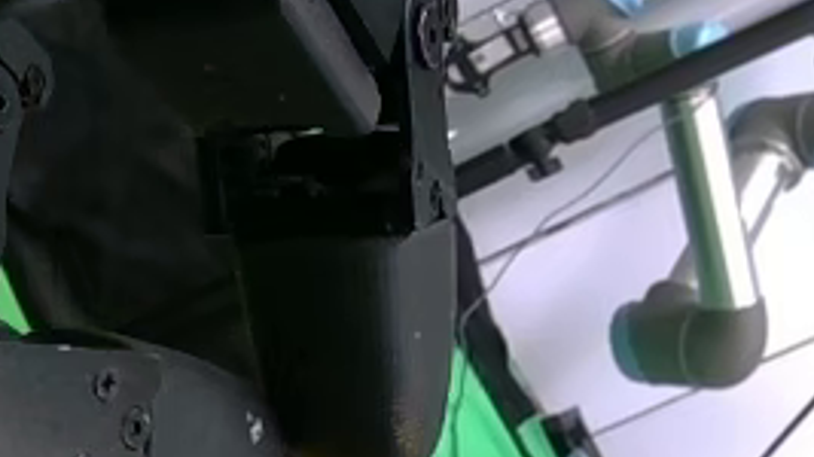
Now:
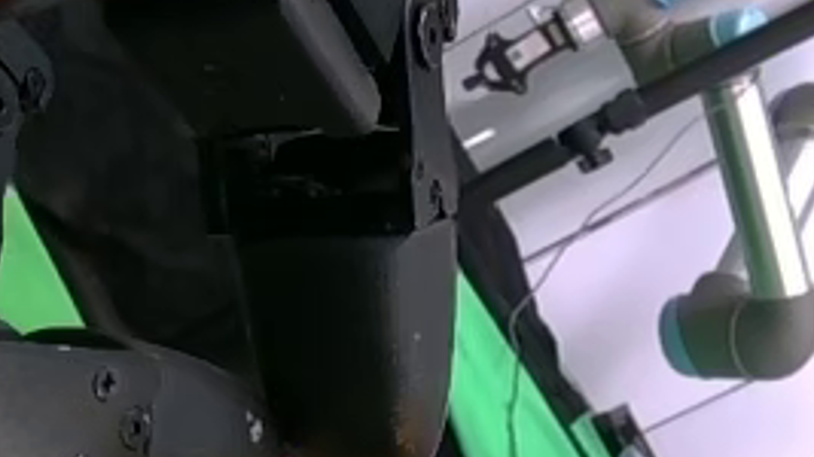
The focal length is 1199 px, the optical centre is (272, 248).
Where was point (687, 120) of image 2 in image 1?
[644, 130]
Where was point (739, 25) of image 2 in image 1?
[699, 38]
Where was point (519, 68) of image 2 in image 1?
[482, 71]
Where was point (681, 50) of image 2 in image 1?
[642, 60]
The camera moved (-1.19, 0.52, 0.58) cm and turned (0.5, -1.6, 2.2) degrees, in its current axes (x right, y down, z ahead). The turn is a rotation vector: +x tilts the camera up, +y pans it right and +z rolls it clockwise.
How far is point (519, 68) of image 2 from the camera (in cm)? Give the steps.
Match in image 1: (482, 71)
Lens distortion: small
Without the rotation = (482, 71) rotated by (-0.5, 1.6, -2.2) degrees = (510, 72)
Disparity in x = 510 − 519 = -9 px, too small to triangulate
Depth by eye ≈ 153.3 cm
